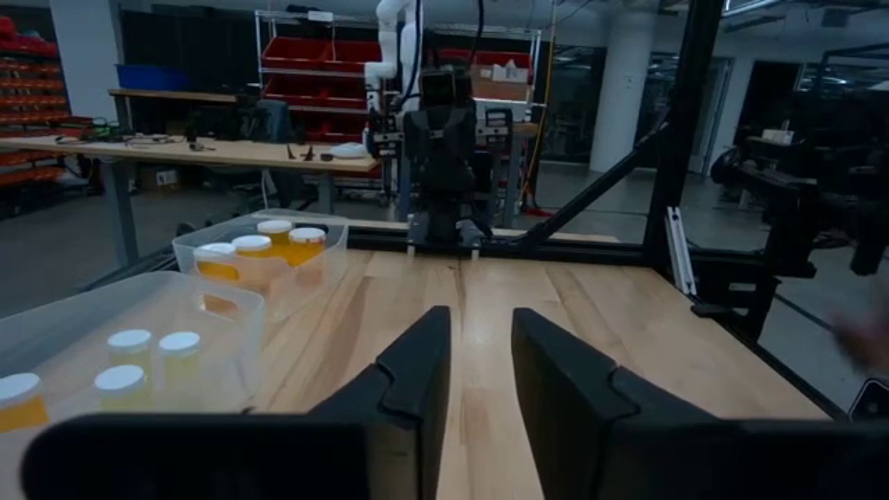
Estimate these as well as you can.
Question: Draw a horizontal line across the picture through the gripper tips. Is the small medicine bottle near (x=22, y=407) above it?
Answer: No.

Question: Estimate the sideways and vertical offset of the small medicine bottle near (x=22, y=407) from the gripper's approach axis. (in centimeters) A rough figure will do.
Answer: Left 28 cm, down 13 cm.

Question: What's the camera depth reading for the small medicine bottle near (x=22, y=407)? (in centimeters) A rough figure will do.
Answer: 28 cm.

